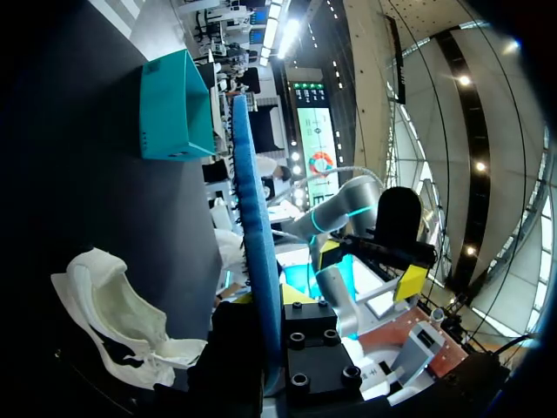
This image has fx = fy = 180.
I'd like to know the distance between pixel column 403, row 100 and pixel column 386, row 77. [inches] 33.9 inches
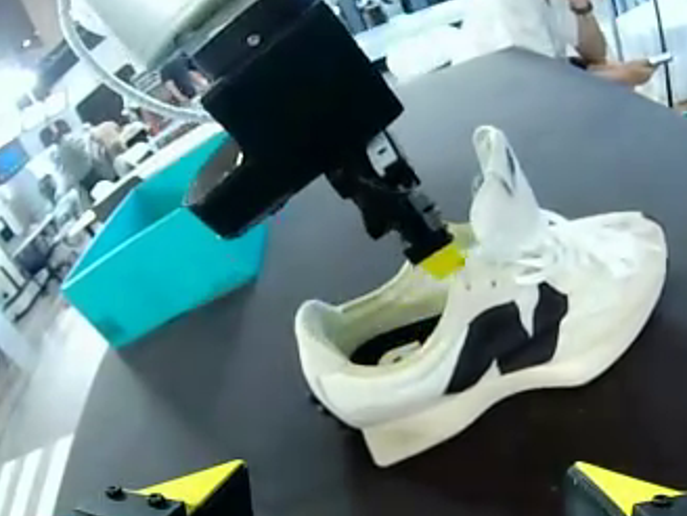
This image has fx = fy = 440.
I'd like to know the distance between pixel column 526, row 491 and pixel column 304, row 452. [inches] 7.1 inches
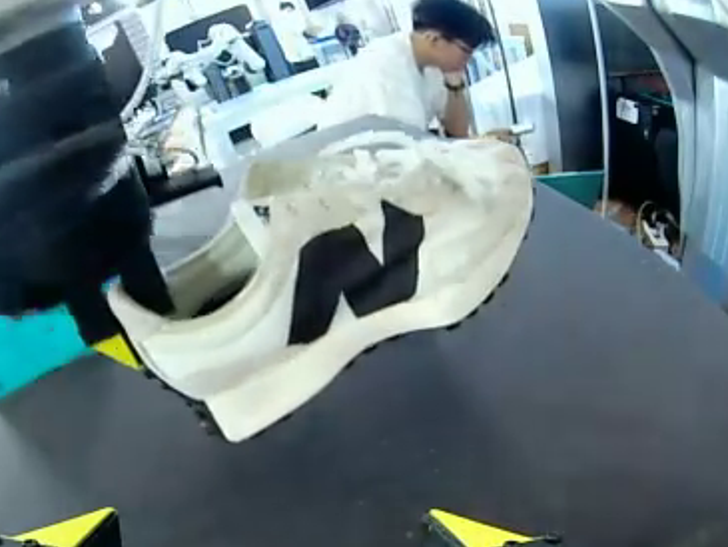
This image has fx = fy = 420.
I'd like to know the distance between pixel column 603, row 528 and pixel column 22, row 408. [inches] 26.9 inches
